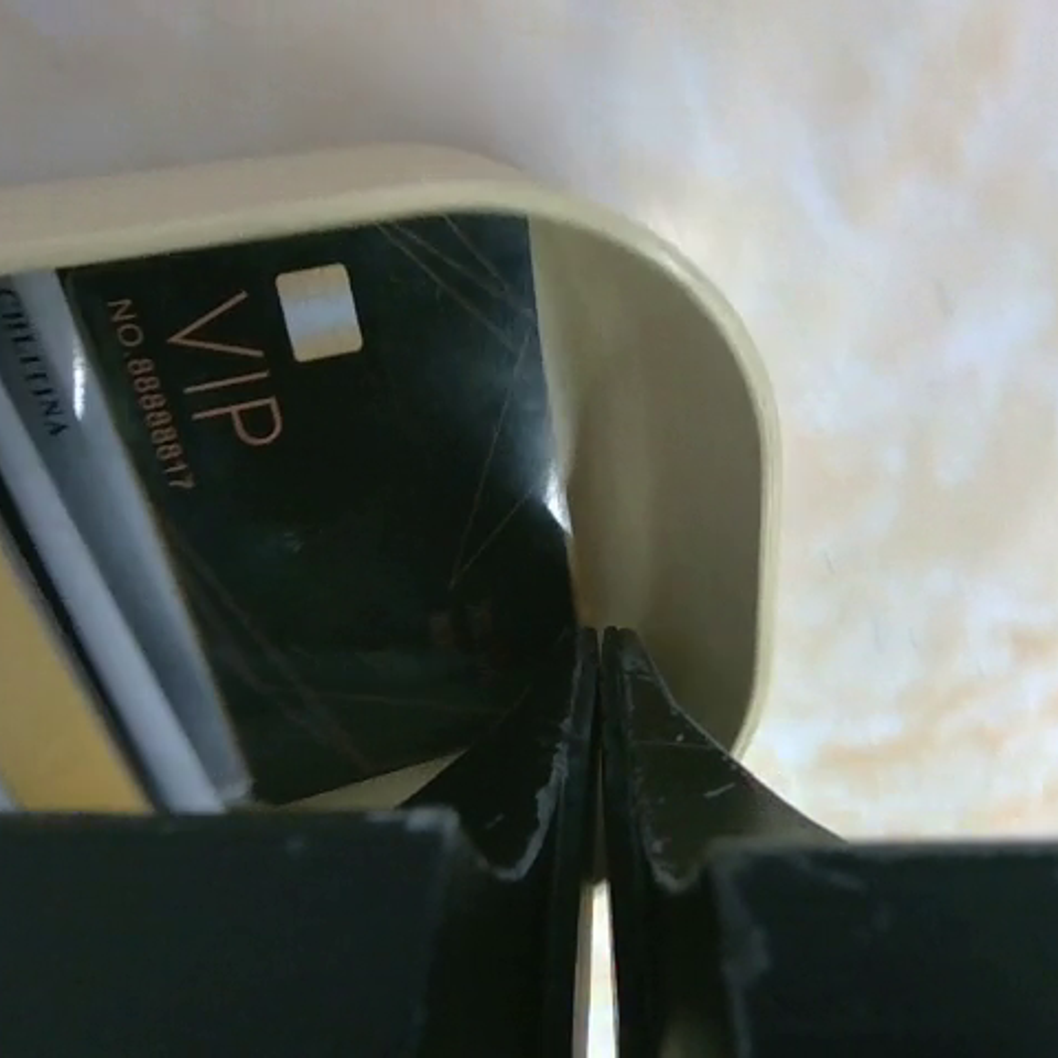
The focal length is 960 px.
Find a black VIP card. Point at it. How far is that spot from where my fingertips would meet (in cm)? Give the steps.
Where the fingertips would meet: at (599, 653), depth ~ 14.9 cm
Black VIP card: at (320, 364), depth ~ 12.4 cm
Ahead = object depth - fingertip depth = 12.4 - 14.9 = -2.5 cm
Right of the fingertips ~ -3.6 cm
Down from the fingertips ~ -4.1 cm
Distance = sqrt(ahead**2 + right**2 + down**2) = sqrt((-2.5)**2 + (-3.6)**2 + (-4.1)**2) = 6.0 cm
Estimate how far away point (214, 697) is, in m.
0.14
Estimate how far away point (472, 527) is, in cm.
14.2
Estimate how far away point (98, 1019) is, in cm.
2.9
